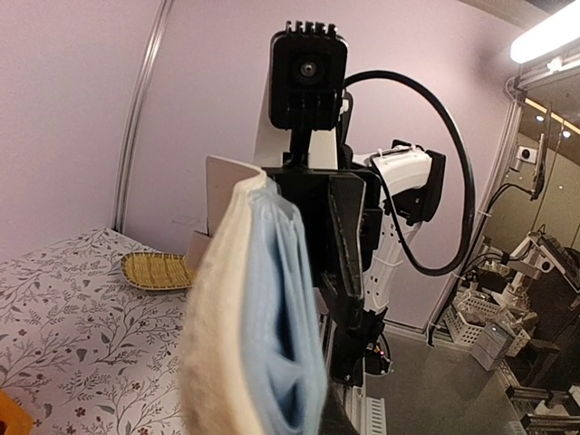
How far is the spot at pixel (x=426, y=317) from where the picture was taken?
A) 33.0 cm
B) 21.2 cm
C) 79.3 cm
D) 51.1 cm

C

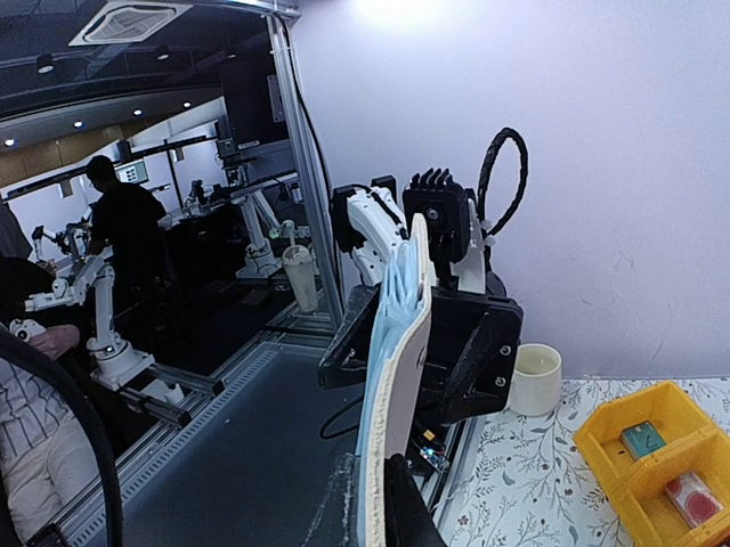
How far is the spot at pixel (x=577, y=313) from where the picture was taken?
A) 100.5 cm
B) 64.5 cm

B

